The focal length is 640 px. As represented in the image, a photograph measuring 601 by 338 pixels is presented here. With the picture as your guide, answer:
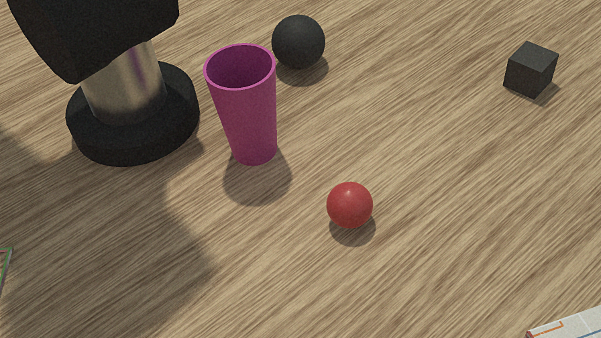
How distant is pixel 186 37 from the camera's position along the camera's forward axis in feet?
2.641

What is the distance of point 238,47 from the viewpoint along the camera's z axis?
1.990ft

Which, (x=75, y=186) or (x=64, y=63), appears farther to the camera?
(x=75, y=186)

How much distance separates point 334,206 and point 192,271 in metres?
0.141

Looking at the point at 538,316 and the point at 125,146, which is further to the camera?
the point at 125,146

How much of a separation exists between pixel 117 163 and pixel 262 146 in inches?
6.03

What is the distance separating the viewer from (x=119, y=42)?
0.573m

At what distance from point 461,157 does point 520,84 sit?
118 mm

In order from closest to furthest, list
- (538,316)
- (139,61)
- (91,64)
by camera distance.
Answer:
(538,316) < (91,64) < (139,61)

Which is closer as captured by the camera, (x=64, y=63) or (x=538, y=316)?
(x=538, y=316)

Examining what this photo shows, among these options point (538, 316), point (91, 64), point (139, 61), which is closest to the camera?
point (538, 316)

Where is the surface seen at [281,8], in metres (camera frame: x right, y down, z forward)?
(-0.025, -0.208, 0.830)

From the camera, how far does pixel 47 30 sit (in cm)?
54.5

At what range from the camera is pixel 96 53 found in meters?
0.560

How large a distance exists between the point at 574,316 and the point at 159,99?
481mm

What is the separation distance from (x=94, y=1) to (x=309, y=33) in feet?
0.803

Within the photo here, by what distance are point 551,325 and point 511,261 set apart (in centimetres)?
27.9

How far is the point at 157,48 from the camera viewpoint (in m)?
0.794

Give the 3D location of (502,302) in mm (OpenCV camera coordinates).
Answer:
(168, 111, 532)

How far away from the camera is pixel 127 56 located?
1.972ft

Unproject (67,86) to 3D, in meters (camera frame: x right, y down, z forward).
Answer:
(-0.276, -0.098, 0.759)

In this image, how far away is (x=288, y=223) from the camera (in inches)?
23.69

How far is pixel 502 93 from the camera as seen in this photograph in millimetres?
695
